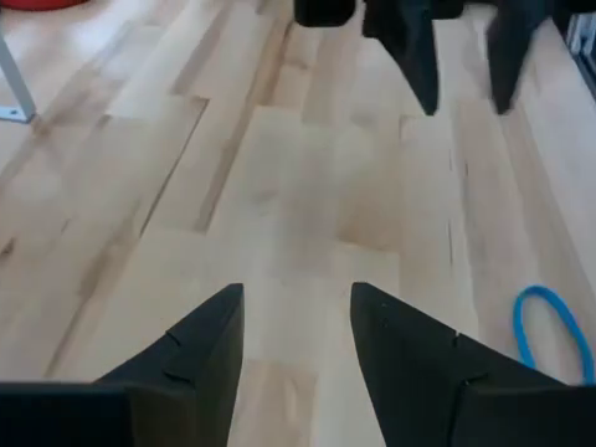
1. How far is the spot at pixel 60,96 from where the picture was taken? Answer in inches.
The depth is 14.4 in.
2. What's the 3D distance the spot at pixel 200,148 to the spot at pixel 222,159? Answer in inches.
roughly 0.9 in
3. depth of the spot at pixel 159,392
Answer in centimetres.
4.1 cm from the camera.
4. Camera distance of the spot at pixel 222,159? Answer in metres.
About 0.324 m from the camera.
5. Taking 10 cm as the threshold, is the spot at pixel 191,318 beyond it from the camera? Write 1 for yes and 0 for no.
0
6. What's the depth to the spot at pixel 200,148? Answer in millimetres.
Close to 332 mm.
